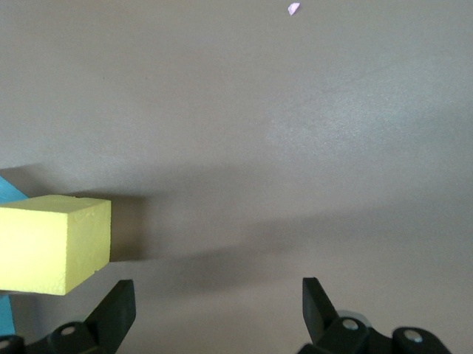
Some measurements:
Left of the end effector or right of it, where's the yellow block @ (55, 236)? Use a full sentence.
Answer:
From the hand's current position, the yellow block @ (55, 236) is to the left.
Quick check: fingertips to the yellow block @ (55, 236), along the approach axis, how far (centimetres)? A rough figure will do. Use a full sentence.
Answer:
Only counting the approach direction, the yellow block @ (55, 236) is forward of the fingertip plane by 4 centimetres.
